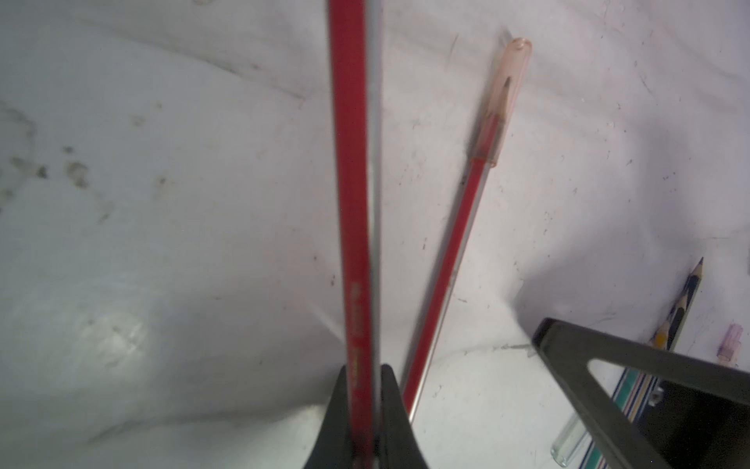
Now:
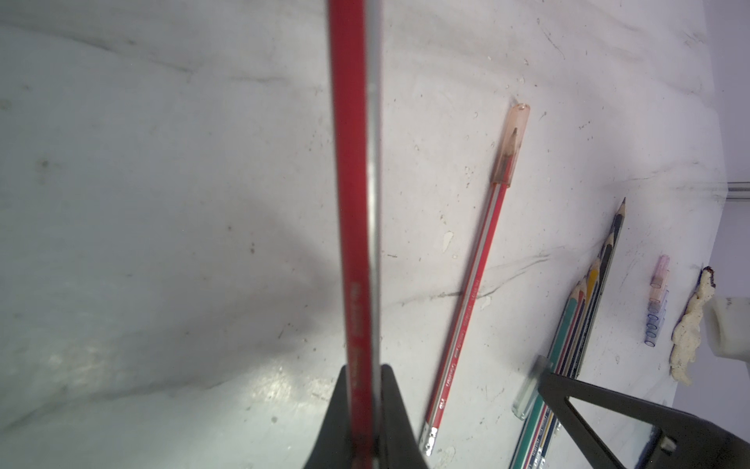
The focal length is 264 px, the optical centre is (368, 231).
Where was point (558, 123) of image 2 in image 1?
[642, 172]
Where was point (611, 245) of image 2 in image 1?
[683, 309]
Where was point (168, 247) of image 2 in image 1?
[257, 273]
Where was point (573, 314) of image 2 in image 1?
[635, 381]
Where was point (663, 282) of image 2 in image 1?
[733, 355]
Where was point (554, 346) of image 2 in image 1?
hidden
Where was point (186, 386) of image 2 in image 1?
[252, 417]
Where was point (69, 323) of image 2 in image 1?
[158, 341]
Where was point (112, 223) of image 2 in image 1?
[211, 244]
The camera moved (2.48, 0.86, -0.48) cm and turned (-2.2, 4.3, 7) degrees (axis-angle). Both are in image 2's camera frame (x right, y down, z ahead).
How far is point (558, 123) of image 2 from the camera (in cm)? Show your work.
Same point in image 1: (642, 172)
Lens distortion: small
Corrected for the turn = (642, 172) rotated by (2.2, -4.3, -7) degrees = (597, 136)
Shift in x = 597 − 558 = 39 px
Pixels from centre = 597 − 368 = 229 px
Depth = (focal length × move right − pixels from centre × move ahead) ÷ shift = (264 × 2.48 − 229 × (-0.48)) ÷ 39 = (654.72 − (-109.92)) ÷ 39 = 764.64 ÷ 39 = 19.6 cm
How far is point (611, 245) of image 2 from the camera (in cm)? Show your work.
Same point in image 1: (683, 309)
Lens distortion: small
Corrected for the turn = (683, 309) rotated by (2.2, -4.3, -7) degrees = (643, 258)
Shift in x = 643 − 611 = 32 px
Pixels from centre = 643 − 368 = 275 px
Depth = (focal length × move right − pixels from centre × move ahead) ÷ shift = (264 × 2.48 − 275 × (-0.48)) ÷ 32 = (654.72 − (-132)) ÷ 32 = 786.72 ÷ 32 = 24.6 cm
